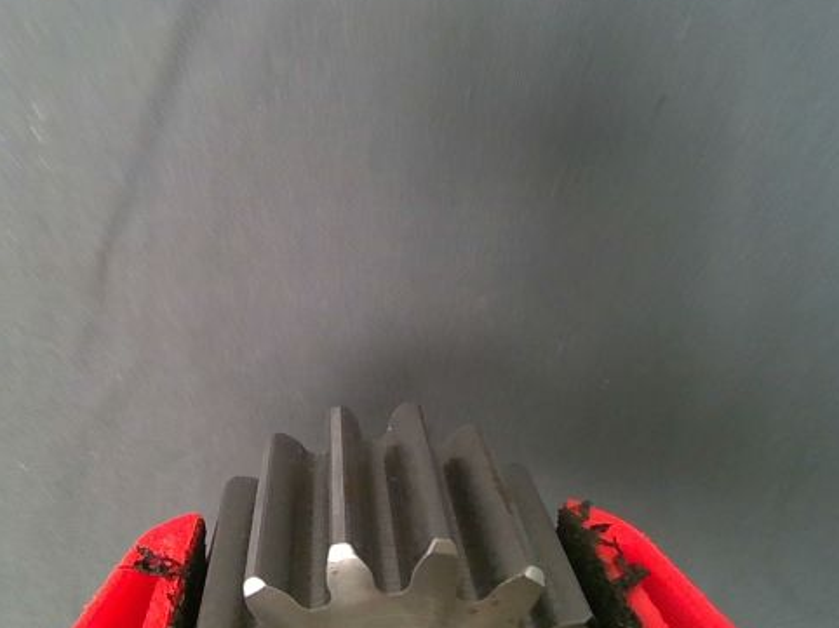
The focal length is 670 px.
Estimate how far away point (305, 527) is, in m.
0.080
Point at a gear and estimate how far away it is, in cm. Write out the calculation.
Position in the image: (392, 623)
Edges: (204, 593), (582, 593)
Apparent size = 582 - 204 = 378 px
True size ≈ 4.3 cm
Distance = focal length · true size / apparent size = 670 · 4.3 / 378 = 7.6 cm
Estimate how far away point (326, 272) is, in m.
0.143
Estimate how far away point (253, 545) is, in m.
0.076
